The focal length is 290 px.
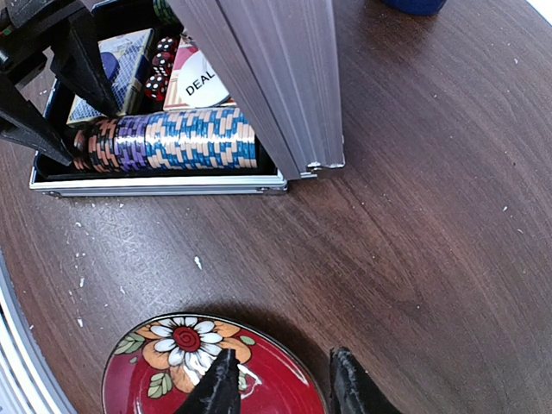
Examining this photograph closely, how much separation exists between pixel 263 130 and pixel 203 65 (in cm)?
11.3

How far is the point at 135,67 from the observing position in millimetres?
196

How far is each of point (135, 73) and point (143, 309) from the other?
17.9 centimetres

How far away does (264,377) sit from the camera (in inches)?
6.37

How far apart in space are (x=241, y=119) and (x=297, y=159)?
1.97 inches

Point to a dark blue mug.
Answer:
(417, 4)

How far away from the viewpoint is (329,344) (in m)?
0.172

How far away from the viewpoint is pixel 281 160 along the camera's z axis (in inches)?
5.12

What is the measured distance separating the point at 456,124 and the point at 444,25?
0.393 feet

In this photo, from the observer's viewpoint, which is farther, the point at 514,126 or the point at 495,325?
the point at 514,126

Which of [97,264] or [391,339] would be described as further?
[97,264]

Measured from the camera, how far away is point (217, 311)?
181 mm

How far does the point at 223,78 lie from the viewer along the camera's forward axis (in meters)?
0.071

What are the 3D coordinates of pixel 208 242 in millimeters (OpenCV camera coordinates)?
(-48, 25, 191)

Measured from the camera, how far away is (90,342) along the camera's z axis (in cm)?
17.8

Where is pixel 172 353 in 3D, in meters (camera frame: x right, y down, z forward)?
(-0.071, 0.098, 0.167)

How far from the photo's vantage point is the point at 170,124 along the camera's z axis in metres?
0.162
